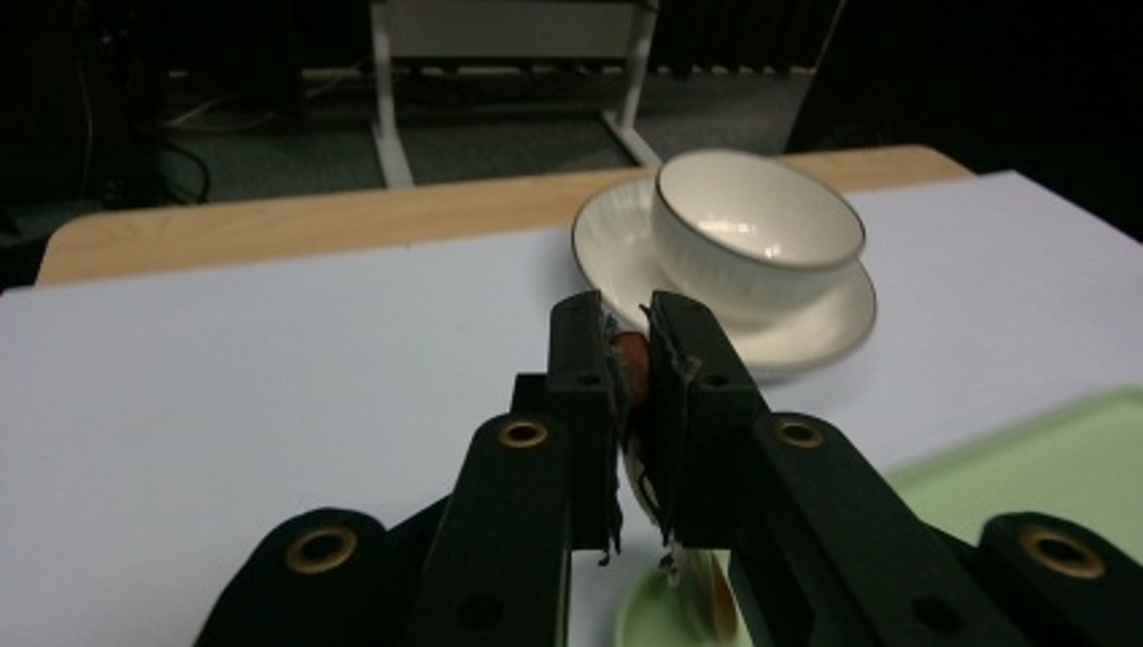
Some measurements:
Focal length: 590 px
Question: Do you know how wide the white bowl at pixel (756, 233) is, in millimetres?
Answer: roughly 110 millimetres

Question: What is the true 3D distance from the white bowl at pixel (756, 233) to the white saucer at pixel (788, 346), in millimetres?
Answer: roughly 76 millimetres

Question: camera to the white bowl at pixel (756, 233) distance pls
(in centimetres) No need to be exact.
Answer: roughly 36 centimetres

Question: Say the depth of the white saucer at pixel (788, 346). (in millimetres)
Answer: roughly 322 millimetres

